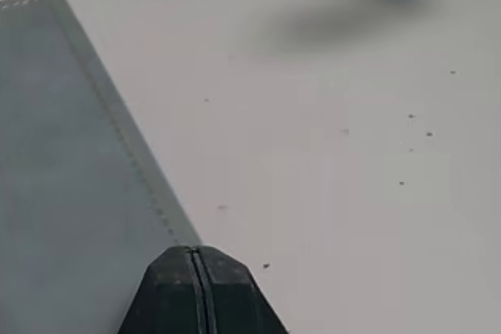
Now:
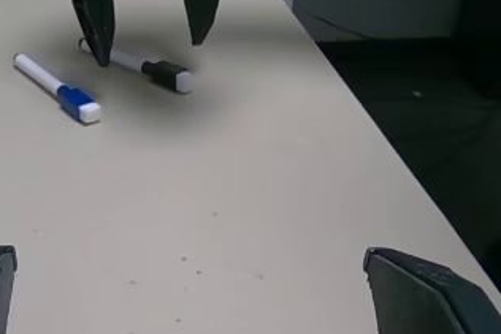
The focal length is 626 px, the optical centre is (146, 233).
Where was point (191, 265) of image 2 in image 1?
[420, 122]
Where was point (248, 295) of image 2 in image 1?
[494, 168]
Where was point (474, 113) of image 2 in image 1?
out of view
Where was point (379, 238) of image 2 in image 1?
out of view
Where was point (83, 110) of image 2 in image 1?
out of view
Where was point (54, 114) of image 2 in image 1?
out of view
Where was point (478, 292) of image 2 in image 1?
on the gripper
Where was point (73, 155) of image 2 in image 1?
out of view
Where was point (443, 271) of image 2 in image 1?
on the gripper
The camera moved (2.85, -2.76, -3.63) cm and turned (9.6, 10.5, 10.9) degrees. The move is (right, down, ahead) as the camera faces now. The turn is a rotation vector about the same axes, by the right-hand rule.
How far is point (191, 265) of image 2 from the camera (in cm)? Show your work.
In image 1: (420, 122)
Lens distortion: small
With the camera's turn undone = (420, 122) rotated by (-9.6, -10.5, -10.9) degrees = (275, 195)
Parallax in x = 275 - 191 = 84 px
Pixels from centre = 275 - 146 = 129 px
Depth = (focal length * move right - pixels from centre * move ahead) / parallax = (626 * 2.85 - 129 * (-3.63)) / 84 = (1784.1 - (-468.27)) / 84 = 2252.37 / 84 = 26.8 cm
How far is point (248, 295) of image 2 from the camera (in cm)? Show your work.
In image 1: (494, 168)
Lens distortion: small
With the camera's turn undone = (494, 168) rotated by (-9.6, -10.5, -10.9) degrees = (347, 225)
Parallax in x = 347 - 248 = 99 px
Pixels from centre = 347 - 146 = 201 px
Depth = (focal length * move right - pixels from centre * move ahead) / parallax = (626 * 2.85 - 201 * (-3.63)) / 99 = (1784.1 - (-729.63)) / 99 = 2513.73 / 99 = 25.4 cm
